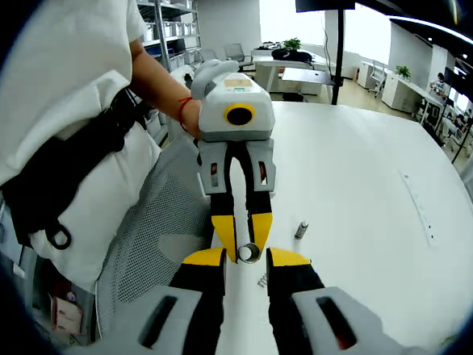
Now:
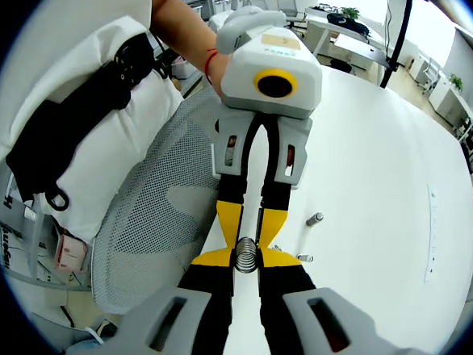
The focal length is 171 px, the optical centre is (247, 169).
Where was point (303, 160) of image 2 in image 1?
[273, 171]
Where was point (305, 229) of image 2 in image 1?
[296, 242]
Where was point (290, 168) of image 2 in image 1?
[265, 180]
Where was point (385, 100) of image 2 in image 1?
[338, 114]
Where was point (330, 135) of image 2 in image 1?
[295, 159]
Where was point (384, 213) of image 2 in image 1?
[365, 206]
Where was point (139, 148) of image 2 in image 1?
[133, 189]
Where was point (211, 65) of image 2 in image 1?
[183, 113]
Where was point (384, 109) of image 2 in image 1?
[339, 122]
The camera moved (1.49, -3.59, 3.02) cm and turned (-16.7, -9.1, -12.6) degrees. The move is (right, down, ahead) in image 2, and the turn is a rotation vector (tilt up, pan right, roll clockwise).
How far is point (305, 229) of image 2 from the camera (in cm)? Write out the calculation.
In image 1: (296, 242)
Lens distortion: too large to triangulate
Depth ≈ 29.0 cm
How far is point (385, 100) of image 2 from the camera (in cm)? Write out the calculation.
In image 1: (338, 114)
Lens distortion: too large to triangulate
Depth ≈ 47.4 cm
